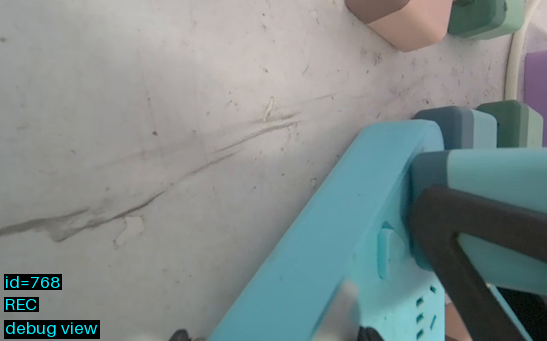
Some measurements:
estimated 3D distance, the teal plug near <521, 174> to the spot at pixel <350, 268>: 0.057 meters
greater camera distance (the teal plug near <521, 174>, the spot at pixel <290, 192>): the spot at pixel <290, 192>
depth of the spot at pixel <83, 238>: 0.096 meters
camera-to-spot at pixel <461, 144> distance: 0.158 meters
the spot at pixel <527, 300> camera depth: 0.116 meters
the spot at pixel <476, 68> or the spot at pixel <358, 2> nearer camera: the spot at pixel <358, 2>
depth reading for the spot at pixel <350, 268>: 0.094 meters
